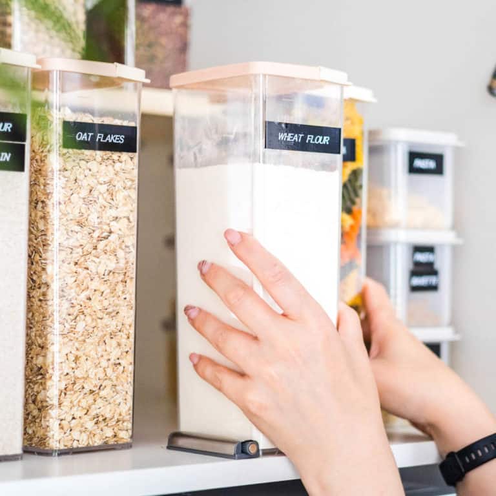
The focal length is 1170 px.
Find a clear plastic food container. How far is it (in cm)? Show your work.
Position in the image: (82, 256)
Endpoints: (75, 449), (88, 62)
Size in the image = √((88 - 75)² + (449 - 62)²) = 387 px
Real size ≈ 27.9 cm
Distance = focal length × real size / size in the image = 1170 × 27.9 / 387 = 84.3 cm
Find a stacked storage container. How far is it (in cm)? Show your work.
Position in the image: (413, 225)
Endpoints: (405, 130), (423, 340)
Size in the image = √((423 - 405)² + (340 - 130)²) = 211 px
Real size ≈ 20.2 cm
Distance = focal length × real size / size in the image = 1170 × 20.2 / 211 = 112.0 cm
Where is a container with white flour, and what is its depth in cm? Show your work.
Position in the image: (256, 194)
Endpoints: (212, 434), (277, 65)
Size in the image = √((277 - 212)² + (434 - 65)²) = 375 px
Real size ≈ 27.6 cm
Distance = focal length × real size / size in the image = 1170 × 27.6 / 375 = 86.1 cm
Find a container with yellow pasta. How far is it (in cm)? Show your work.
Position in the image: (353, 196)
Endpoints: (351, 305), (355, 86)
Size in the image = √((355 - 351)² + (305 - 86)²) = 219 px
Real size ≈ 19.3 cm
Distance = focal length × real size / size in the image = 1170 × 19.3 / 219 = 103.1 cm
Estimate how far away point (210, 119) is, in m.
0.873
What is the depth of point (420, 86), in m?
1.189
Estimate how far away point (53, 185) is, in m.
0.829
